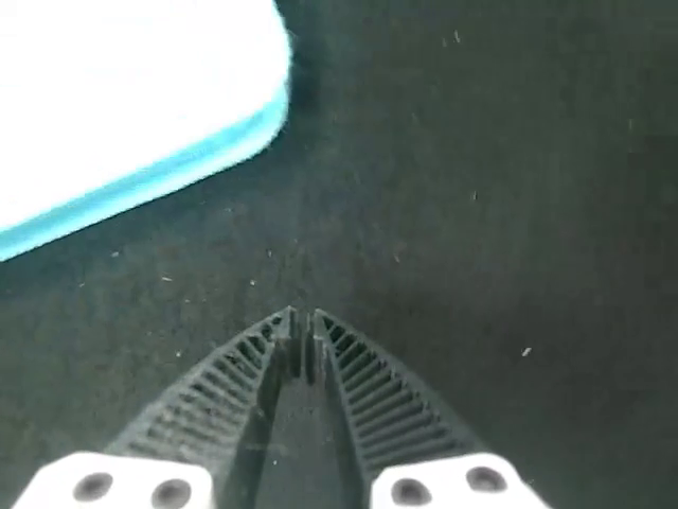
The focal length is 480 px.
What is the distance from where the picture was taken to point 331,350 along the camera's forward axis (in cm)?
11.4

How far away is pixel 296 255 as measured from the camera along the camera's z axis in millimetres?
156

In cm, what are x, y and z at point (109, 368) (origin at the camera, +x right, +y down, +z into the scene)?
(-7.2, 3.9, 15.5)

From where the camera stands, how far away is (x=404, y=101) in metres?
0.16

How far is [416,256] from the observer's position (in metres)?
0.15

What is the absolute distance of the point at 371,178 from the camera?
157 mm

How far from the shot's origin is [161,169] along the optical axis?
15.7 cm

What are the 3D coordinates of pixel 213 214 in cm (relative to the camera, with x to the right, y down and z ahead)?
(-3.9, -1.1, 15.9)

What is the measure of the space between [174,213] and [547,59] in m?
0.13

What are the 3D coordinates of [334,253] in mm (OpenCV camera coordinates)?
(0, 2, 155)

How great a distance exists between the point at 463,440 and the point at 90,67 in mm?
165

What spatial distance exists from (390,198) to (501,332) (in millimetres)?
54

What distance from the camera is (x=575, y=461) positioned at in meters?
0.14

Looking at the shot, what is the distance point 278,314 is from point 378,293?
4.1 centimetres

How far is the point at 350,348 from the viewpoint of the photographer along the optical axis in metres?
0.11

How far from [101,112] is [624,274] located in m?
0.18

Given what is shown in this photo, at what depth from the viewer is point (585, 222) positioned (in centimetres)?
15.1
